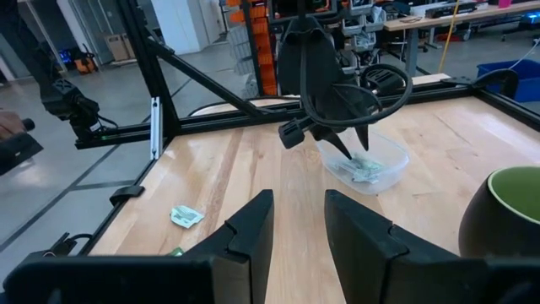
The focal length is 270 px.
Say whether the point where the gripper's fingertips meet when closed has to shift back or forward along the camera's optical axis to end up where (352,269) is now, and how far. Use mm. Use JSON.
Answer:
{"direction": "back", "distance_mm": 31}

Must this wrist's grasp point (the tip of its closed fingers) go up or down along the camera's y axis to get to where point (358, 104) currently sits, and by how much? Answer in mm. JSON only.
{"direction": "up", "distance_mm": 74}

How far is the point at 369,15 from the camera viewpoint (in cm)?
193.1

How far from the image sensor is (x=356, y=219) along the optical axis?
77 mm

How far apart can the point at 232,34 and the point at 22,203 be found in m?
2.189

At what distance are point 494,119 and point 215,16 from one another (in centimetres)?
542.5

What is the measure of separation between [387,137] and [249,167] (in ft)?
0.889

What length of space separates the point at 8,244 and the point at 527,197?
8.081 feet

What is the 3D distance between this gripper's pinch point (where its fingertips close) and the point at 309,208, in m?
0.299

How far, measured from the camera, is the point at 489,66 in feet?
8.012

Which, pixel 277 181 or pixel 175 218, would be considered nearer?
pixel 175 218

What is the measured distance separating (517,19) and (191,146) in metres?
4.841

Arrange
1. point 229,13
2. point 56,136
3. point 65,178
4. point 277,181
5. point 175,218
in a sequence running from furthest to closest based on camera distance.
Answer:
point 56,136 → point 229,13 → point 65,178 → point 277,181 → point 175,218

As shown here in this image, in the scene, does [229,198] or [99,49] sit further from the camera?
[99,49]

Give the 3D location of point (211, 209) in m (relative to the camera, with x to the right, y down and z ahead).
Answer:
(-0.095, 0.089, 0.432)

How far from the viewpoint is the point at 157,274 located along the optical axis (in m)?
0.035

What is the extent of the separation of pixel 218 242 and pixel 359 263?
0.038 metres

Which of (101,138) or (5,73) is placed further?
(5,73)

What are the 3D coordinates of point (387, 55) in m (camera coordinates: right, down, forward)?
(1.493, -1.252, 3.495)

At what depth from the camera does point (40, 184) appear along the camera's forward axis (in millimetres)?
2324

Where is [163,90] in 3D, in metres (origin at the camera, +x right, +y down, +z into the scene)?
(-0.255, -0.146, 0.640)

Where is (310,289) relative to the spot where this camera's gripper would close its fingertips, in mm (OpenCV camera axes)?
(31, 127, 182)

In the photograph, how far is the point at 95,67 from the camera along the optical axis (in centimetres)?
507.7

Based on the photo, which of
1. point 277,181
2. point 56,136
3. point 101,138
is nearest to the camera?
point 277,181

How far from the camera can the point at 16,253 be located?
5.354 ft

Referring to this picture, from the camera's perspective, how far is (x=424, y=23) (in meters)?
1.870

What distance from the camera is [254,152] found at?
561 mm
